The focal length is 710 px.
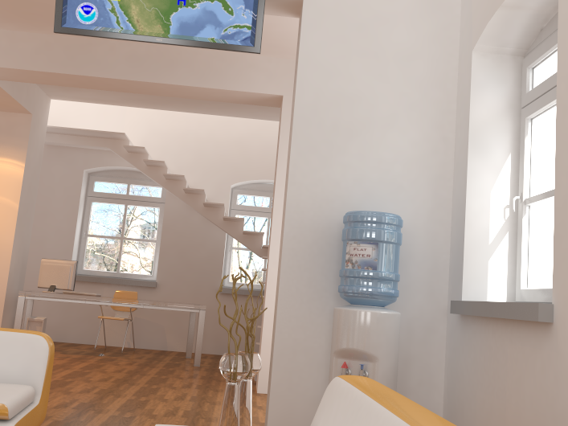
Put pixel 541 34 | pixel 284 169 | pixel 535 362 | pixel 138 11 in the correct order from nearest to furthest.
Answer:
pixel 535 362 < pixel 541 34 < pixel 138 11 < pixel 284 169

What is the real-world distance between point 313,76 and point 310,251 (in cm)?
119

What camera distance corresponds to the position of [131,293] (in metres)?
10.4

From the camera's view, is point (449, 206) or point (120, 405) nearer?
point (449, 206)

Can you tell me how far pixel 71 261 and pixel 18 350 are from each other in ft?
19.0

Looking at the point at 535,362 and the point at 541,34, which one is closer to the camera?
the point at 535,362

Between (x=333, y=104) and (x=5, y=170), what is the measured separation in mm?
5776

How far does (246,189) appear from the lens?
455 inches

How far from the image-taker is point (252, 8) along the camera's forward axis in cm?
475

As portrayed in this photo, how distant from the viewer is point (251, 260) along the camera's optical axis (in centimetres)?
1318

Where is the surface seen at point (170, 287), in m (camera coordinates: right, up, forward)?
(-1.73, -1.13, 10.96)

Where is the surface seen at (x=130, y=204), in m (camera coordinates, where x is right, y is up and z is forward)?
(-2.45, 0.14, 11.40)

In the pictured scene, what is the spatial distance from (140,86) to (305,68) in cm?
311

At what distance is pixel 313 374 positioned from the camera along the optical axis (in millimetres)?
4633

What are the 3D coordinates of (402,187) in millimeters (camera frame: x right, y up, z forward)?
(804, 172, 4805)

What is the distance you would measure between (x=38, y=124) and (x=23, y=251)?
1.71 meters

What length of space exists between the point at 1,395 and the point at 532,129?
335 centimetres

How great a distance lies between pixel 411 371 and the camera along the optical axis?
4672 mm

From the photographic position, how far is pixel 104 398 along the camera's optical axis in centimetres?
591

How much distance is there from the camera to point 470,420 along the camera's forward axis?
4.10 m

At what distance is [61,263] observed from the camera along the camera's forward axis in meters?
9.08

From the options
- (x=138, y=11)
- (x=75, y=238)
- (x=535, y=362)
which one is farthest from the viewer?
(x=75, y=238)
